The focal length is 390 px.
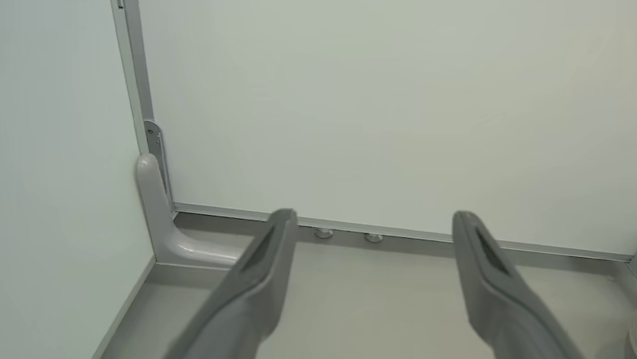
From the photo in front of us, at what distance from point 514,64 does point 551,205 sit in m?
0.298

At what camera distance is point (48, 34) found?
0.360 metres

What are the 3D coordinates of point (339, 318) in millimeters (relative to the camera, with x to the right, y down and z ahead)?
(37, 239, 657)

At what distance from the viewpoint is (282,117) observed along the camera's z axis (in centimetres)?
64.1

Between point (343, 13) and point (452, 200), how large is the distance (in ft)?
1.241

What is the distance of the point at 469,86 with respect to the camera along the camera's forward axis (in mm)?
587

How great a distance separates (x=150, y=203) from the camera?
57.6 centimetres

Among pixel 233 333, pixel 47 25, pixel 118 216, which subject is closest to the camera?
pixel 233 333

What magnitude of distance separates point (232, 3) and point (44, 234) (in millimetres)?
367

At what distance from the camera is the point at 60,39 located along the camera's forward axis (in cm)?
37.5

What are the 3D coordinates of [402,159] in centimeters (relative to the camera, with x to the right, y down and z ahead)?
(14.8, -3.5, 66.5)

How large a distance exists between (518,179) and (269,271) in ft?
2.276

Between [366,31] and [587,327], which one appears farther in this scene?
[587,327]

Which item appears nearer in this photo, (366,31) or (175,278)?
(366,31)

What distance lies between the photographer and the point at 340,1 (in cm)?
54.1

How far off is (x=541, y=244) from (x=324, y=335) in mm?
482

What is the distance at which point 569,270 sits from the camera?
2.626 feet

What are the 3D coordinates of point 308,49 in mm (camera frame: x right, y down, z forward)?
(-11, -189, 580)

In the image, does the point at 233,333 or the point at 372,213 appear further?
the point at 372,213

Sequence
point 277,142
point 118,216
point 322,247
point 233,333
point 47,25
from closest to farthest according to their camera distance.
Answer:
point 233,333 → point 47,25 → point 118,216 → point 277,142 → point 322,247

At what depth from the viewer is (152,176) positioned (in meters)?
0.558

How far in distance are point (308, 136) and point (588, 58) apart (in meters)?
0.452

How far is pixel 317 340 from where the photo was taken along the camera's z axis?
618mm
